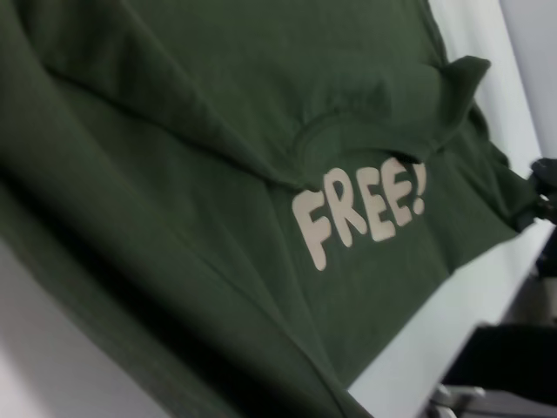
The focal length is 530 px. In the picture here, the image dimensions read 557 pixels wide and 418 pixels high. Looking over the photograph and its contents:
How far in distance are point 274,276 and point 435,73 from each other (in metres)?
0.310

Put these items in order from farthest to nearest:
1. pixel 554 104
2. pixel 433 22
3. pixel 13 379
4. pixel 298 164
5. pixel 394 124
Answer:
pixel 554 104 > pixel 433 22 > pixel 394 124 > pixel 298 164 > pixel 13 379

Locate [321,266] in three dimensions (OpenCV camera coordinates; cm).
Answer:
(2.9, 3.2, 31.6)

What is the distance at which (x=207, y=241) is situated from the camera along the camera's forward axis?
246mm

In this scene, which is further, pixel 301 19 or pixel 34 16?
pixel 301 19

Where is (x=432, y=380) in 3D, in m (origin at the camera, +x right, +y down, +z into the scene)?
(0.117, 0.124, 0.392)

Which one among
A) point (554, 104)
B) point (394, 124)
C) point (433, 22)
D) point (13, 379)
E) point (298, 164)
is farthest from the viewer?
point (554, 104)

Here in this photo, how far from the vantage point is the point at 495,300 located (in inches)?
20.80

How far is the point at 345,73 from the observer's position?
1.233 feet

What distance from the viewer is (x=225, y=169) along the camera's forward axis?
0.879 feet

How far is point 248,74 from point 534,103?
668 mm

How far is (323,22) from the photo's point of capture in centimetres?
37.7

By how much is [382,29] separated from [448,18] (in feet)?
0.640

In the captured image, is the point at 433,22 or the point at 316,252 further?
the point at 433,22

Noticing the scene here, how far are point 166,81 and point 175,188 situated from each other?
4.9 cm

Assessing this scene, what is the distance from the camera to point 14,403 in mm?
172

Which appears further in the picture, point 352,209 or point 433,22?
point 433,22

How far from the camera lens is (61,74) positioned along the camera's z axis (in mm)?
208

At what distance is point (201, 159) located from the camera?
0.843 ft

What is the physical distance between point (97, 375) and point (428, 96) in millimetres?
380

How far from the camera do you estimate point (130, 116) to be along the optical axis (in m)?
0.230

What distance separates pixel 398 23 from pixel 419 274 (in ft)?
0.716

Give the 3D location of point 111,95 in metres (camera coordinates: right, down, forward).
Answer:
(-0.067, -0.049, 0.223)
